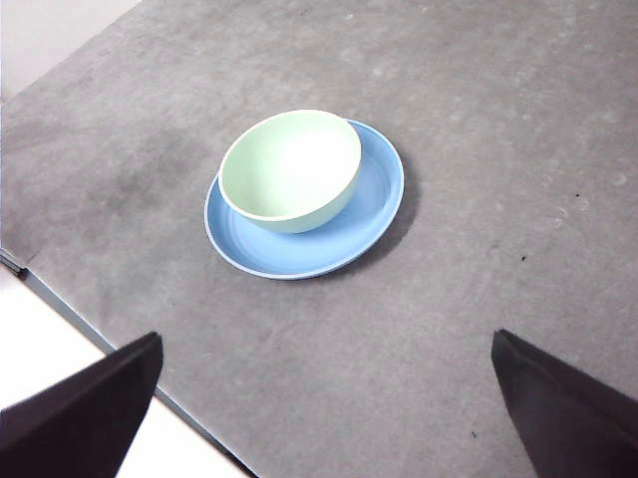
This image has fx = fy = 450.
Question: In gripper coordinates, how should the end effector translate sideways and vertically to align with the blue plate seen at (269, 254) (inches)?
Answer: It's 2.1 in left and 3.7 in down in the gripper's frame.

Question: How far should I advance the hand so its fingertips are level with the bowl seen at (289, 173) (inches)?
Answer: 13.9 in ahead.

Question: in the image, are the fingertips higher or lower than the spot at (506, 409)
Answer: The fingertips are higher in the image.

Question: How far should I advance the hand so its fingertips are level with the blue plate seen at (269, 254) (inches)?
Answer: 11.0 in ahead.

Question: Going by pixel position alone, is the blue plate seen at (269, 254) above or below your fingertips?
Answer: In the shot, the blue plate seen at (269, 254) is above the fingertips.

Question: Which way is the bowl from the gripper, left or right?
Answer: The answer is left.

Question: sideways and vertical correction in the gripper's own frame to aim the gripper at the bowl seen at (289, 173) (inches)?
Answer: The in-plane displacement from the gripper axis to the bowl seen at (289, 173) amounts to 1.5 in left and 1.3 in down.

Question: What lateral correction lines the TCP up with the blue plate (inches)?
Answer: Roughly 2.1 in left for the blue plate.

